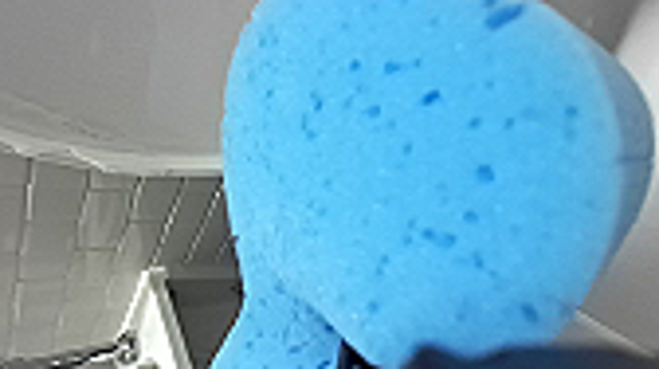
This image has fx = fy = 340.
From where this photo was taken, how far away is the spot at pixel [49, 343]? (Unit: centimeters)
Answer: Around 79.4 cm
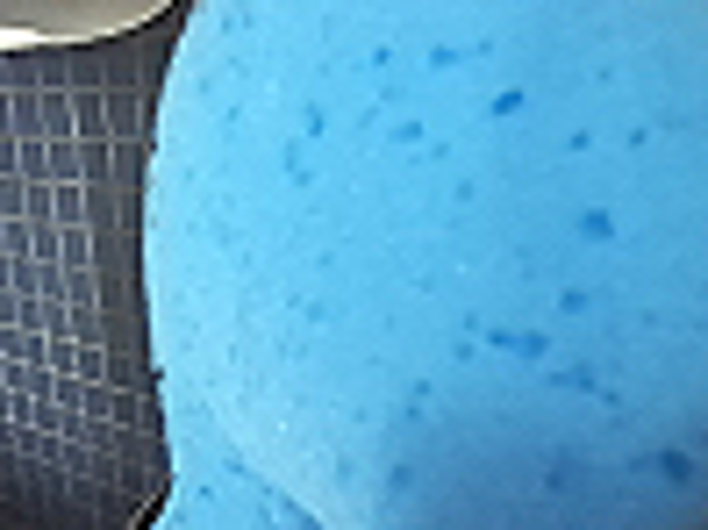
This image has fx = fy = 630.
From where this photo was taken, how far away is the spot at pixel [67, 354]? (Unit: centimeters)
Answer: Around 78.7 cm
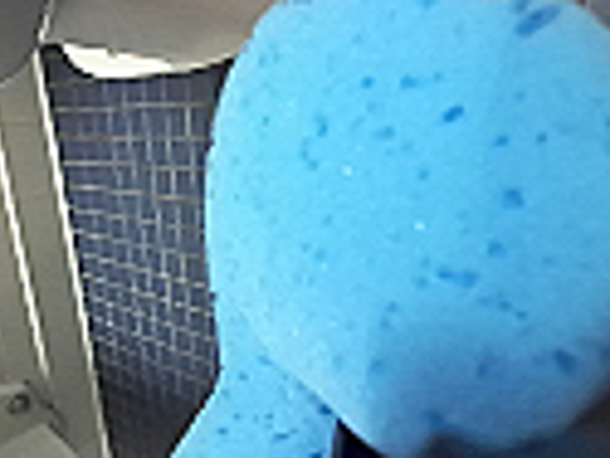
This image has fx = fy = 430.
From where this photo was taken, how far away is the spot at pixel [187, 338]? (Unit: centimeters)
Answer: Around 81.3 cm
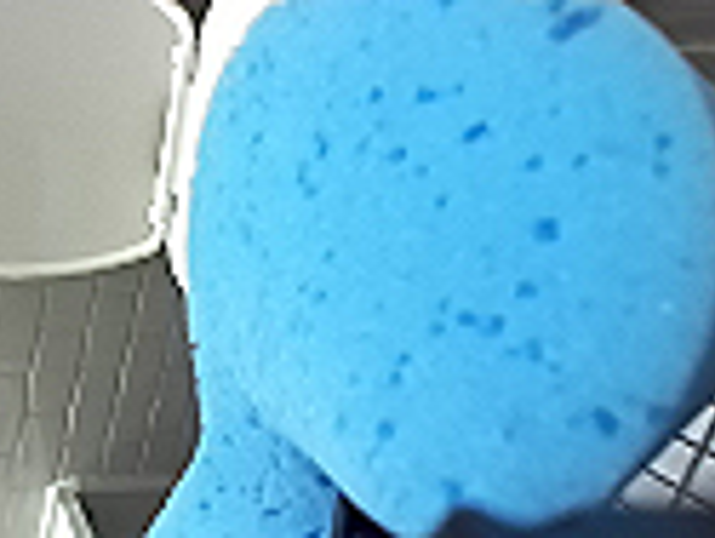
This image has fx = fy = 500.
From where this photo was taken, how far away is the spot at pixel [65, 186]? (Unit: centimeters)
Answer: Around 54.5 cm
